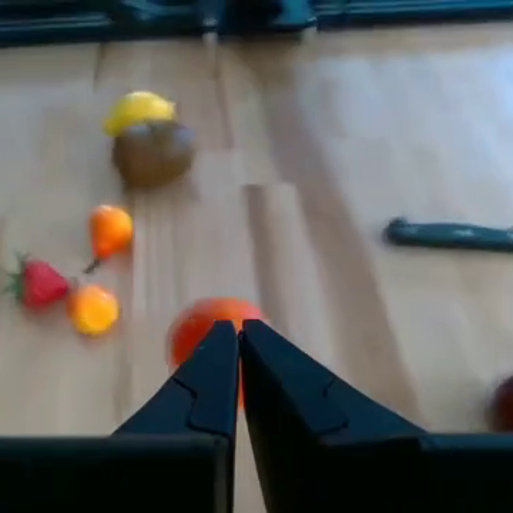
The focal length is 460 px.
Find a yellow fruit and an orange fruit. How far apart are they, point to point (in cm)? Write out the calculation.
Yellow fruit: pixel (141, 106), depth ≈ 38.1 cm
Orange fruit: pixel (91, 301), depth ≈ 29.7 cm
Offset in the image plane ≈ 15.5 cm
Depth offset = 38.1 − 29.7 = 8.4 cm
Straight-line distance = √(offset in the image plane² + depth offset²) = √(15.5² + 8.4²) = 17.6 cm
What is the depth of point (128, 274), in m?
0.339
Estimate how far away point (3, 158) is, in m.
0.405
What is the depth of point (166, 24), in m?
0.495
